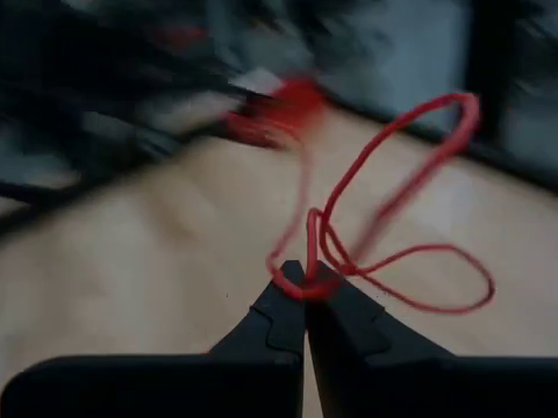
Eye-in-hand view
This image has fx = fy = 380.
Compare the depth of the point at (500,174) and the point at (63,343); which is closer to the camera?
the point at (63,343)
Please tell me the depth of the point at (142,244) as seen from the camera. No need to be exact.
0.52 m
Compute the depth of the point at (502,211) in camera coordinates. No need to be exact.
0.43 m
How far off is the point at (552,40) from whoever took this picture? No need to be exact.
2.16 m
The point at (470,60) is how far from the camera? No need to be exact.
0.94 m
